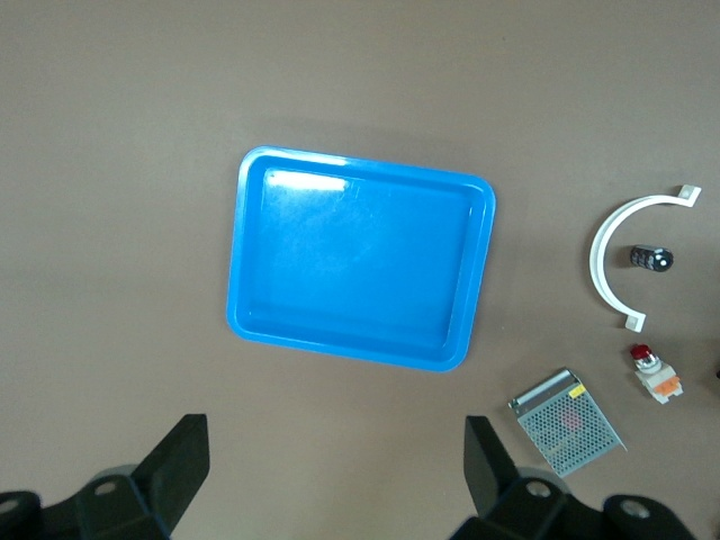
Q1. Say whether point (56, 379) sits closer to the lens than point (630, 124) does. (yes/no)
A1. No

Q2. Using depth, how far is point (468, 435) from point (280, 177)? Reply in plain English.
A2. ~19.9 in

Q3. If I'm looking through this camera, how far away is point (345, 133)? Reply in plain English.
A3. Estimated at 22.7 in.

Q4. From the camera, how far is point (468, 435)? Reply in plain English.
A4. It's about 5.7 in away.

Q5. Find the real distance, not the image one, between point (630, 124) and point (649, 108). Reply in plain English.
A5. Looks like 1.1 in.

